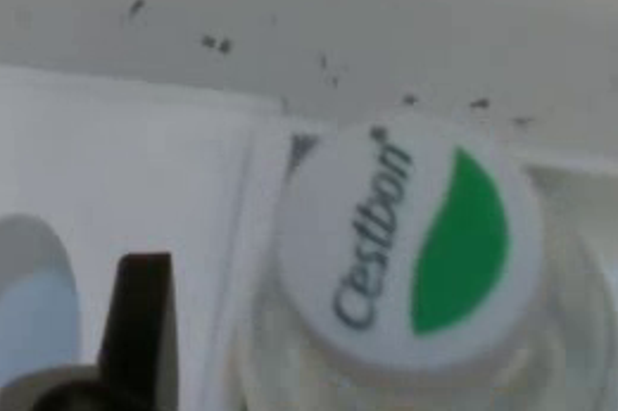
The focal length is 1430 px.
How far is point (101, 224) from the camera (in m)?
0.297
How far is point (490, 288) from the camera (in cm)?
16.1
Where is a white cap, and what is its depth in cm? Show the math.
Location: (410, 257)
Endpoints: (410, 115), (410, 388)
Size in the image = 388 − 115 = 273 px
Actual size ≈ 3.2 cm
Depth = focal length × actual size ÷ size in the image = 1430 × 3.2 ÷ 273 = 16.8 cm
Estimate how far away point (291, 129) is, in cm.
29.8
